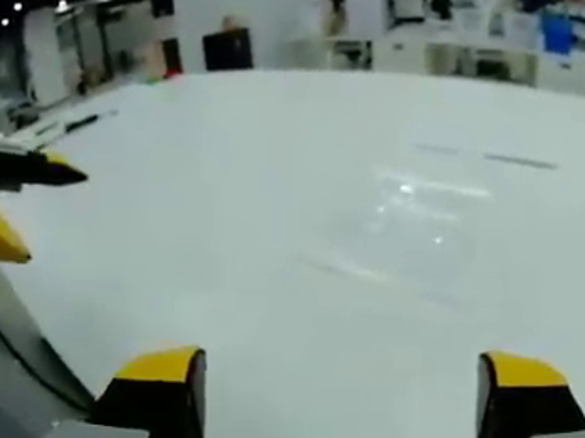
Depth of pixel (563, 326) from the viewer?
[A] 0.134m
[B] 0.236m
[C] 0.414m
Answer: B
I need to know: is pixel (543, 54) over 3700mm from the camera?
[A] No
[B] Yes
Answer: A
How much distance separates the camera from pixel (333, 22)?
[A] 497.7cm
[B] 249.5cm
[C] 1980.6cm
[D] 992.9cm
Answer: B
